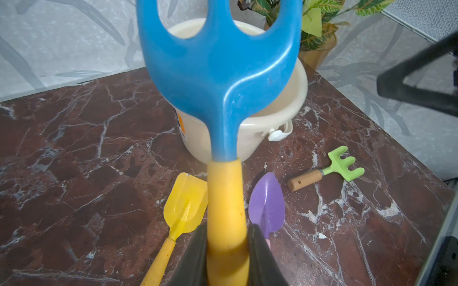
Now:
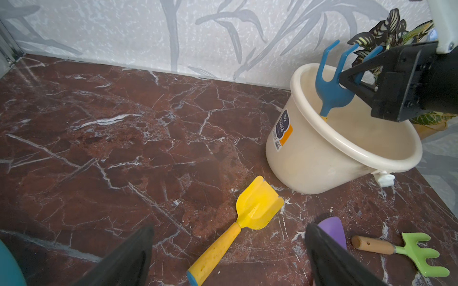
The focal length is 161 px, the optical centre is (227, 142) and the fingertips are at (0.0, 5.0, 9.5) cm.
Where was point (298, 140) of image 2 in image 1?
[192, 130]
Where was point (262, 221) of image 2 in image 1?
[197, 217]
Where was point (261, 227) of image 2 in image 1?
[198, 224]
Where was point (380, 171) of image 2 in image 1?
[267, 131]
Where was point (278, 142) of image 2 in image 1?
[182, 132]
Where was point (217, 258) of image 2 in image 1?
[155, 285]
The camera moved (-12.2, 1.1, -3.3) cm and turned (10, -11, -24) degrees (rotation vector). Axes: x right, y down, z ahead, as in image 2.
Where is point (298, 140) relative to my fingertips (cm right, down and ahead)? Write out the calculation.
Same point in image 1: (192, 130)
Lens distortion: small
With the camera's turn undone = (192, 130) rotated by (-10, 11, 24) degrees = (225, 151)
Parallax in x = 225 - 298 = -73 px
Pixels from centre = 225 - 227 = -2 px
Depth = (focal length · move right - pixels from centre · move ahead) / parallax = (161 · (-12.2) - (-2) · (-3.3)) / (-73) = (-1964.2 - 6.6) / (-73) = -1970.8 / (-73) = 27.0 cm
Right of the camera ≈ 11.8 cm
Down from the camera ≈ -0.2 cm
Offset = (right, down, depth) - fingertips = (11.8, -0.2, 27.0) - (0.0, 5.0, 9.5) = (11.8, -5.2, 17.5) cm
Between the fingers? no
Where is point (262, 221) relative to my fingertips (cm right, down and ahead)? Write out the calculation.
Same point in image 1: (197, 217)
Lens distortion: small
With the camera's turn undone = (197, 217) rotated by (-10, 11, 24) degrees = (191, 236)
Parallax in x = 191 - 262 = -71 px
Pixels from centre = 191 - 227 = -36 px
Depth = (focal length · move right - pixels from centre · move ahead) / parallax = (161 · (-12.2) - (-36) · (-3.3)) / (-71) = (-1964.2 - 118.8) / (-71) = -2083 / (-71) = 29.3 cm
Right of the camera ≈ 6.3 cm
Down from the camera ≈ 13.6 cm
Offset = (right, down, depth) - fingertips = (6.3, 13.6, 29.3) - (0.0, 5.0, 9.5) = (6.3, 8.6, 19.8) cm
Between the fingers? no
